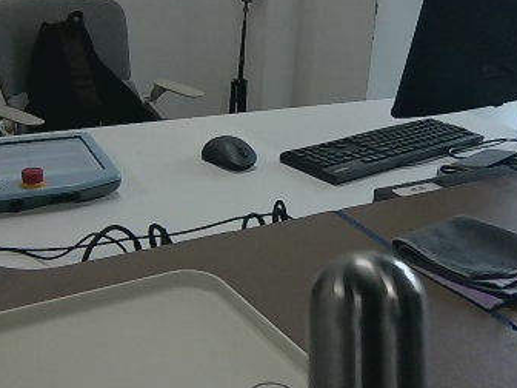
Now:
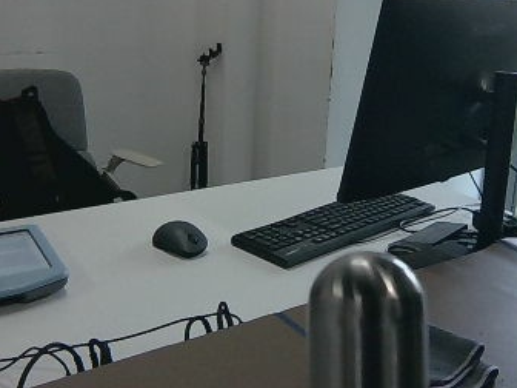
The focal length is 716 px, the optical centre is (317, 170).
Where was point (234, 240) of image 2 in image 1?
[283, 157]
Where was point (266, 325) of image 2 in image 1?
[324, 220]
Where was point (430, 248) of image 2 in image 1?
[481, 169]
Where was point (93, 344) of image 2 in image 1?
[153, 228]
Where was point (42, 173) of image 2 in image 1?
[86, 97]
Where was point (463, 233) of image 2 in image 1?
[514, 160]
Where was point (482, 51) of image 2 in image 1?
out of view
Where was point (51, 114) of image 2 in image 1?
[96, 40]
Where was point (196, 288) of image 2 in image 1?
[247, 196]
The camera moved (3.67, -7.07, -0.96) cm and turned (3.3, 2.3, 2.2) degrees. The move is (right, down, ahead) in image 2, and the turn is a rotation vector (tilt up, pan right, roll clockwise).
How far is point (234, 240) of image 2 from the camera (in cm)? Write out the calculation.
Same point in image 1: (283, 157)
Lens distortion: small
Without the rotation = (283, 157) rotated by (-3.3, -2.3, -2.2) degrees = (254, 200)
Shift in y = 200 - 240 = -40 px
Pixels from centre = 200 - 170 = 30 px
Depth = (focal length * move down - pixels from centre * move ahead) / shift = (716 * (-7.07) - 30 * (-0.96)) / (-40) = (-5062.12 - (-28.8)) / (-40) = -5033.32 / (-40) = 125.8 cm
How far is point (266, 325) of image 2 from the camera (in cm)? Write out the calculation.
Same point in image 1: (324, 220)
Lens distortion: small
Without the rotation = (324, 220) rotated by (-3.3, -2.3, -2.2) degrees = (298, 262)
Shift in y = 262 - 325 = -63 px
Pixels from centre = 262 - 170 = 92 px
Depth = (focal length * move down - pixels from centre * move ahead) / shift = (716 * (-7.07) - 92 * (-0.96)) / (-63) = (-5062.12 - (-88.32)) / (-63) = -4973.8 / (-63) = 78.9 cm
